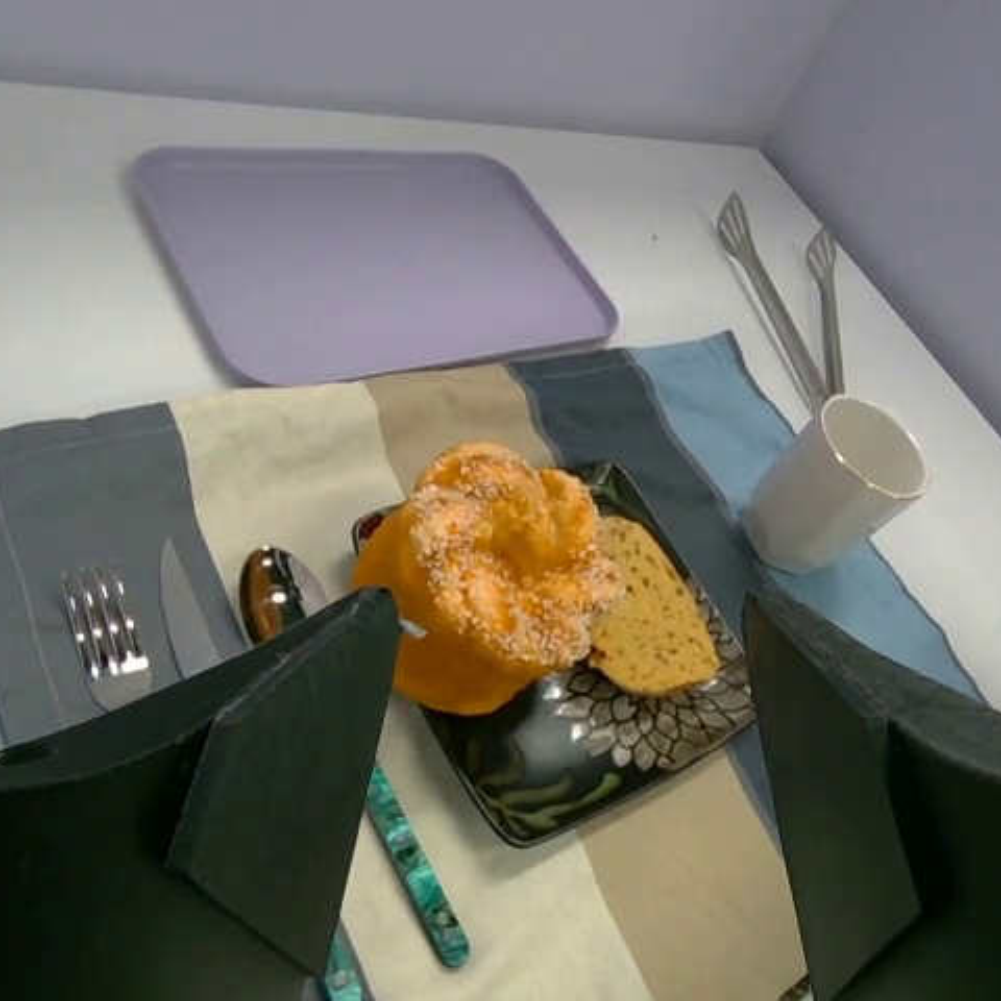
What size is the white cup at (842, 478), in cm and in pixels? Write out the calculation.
True size ≈ 12.5 cm
Edge pixels: (763, 558), (897, 424)
Size in the image = √((897 - 763)² + (558 - 424)²) = 190 px
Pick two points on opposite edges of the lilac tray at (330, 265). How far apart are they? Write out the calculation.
True size ≈ 30.6 cm
Edge pixels: (174, 266), (584, 266)
Size in the image = 584 - 174 = 410 px
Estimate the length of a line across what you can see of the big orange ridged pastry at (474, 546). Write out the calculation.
True size ≈ 10.8 cm
Edge pixels: (438, 459), (530, 680)
Size in the image = √((530 - 438)² + (680 - 459)²) = 239 px
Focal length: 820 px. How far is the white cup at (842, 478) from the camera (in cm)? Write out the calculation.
Depth = focal length · true size / size in the image = 820 · 12.5 / 190 = 53.9 cm
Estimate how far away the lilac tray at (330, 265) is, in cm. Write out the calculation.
Depth = focal length · true size / size in the image = 820 · 30.6 / 410 = 61.2 cm
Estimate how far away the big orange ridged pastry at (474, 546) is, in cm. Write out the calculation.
Depth = focal length · true size / size in the image = 820 · 10.8 / 239 = 37.1 cm
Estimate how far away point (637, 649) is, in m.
0.444
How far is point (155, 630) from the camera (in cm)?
37.3
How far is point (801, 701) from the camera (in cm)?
10.6
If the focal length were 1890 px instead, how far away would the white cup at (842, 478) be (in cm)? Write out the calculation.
Depth = focal length · true size / size in the image = 1890 · 12.5 / 190 = 124.3 cm
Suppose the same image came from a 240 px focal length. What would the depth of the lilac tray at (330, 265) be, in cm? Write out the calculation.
Depth = focal length · true size / size in the image = 240 · 30.6 / 410 = 17.9 cm
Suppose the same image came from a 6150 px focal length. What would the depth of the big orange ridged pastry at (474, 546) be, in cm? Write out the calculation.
Depth = focal length · true size / size in the image = 6150 · 10.8 / 239 = 277.9 cm
